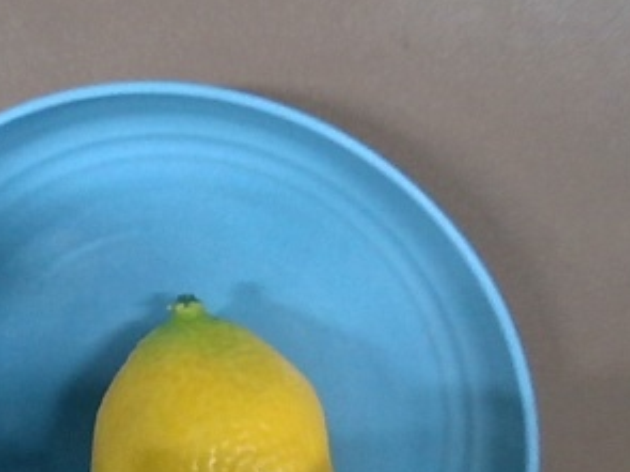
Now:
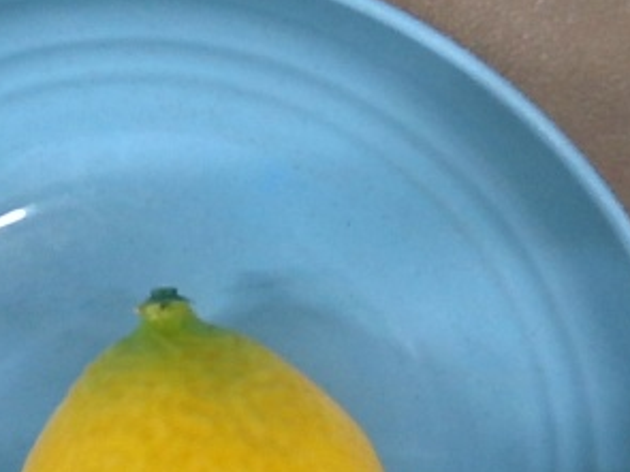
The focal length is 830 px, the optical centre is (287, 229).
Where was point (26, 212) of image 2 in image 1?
[97, 243]
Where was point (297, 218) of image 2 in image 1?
[271, 248]
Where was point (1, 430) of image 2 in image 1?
[80, 384]
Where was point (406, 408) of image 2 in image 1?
[343, 371]
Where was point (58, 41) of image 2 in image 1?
[119, 138]
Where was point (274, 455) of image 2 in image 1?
[248, 391]
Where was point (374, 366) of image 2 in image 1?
[322, 343]
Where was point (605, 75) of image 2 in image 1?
[476, 152]
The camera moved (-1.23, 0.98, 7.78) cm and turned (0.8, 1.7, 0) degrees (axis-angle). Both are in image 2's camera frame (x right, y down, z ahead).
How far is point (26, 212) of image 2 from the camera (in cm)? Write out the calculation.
Same point in image 1: (97, 243)
Lens distortion: small
Corrected for the turn = (97, 243) rotated by (-0.8, -1.7, 0) degrees = (71, 255)
Parallax in x = 71 - 26 = 45 px
Pixels from centre = 71 - 287 = -216 px
Depth = (focal length * move right - pixels from centre * move ahead) / parallax = (830 * (-1.23) - (-216) * 7.78) / 45 = (-1020.9 - (-1680.48)) / 45 = 659.58 / 45 = 14.7 cm
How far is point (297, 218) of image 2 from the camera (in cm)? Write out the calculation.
Same point in image 1: (271, 248)
Lens distortion: small
Corrected for the turn = (271, 248) rotated by (-0.8, -1.7, 0) degrees = (246, 260)
Parallax in x = 246 - 297 = -51 px
Pixels from centre = 246 - 287 = -41 px
Depth = (focal length * move right - pixels from centre * move ahead) / parallax = (830 * (-1.23) - (-41) * 7.78) / (-51) = (-1020.9 - (-318.98)) / (-51) = -701.92 / (-51) = 13.8 cm
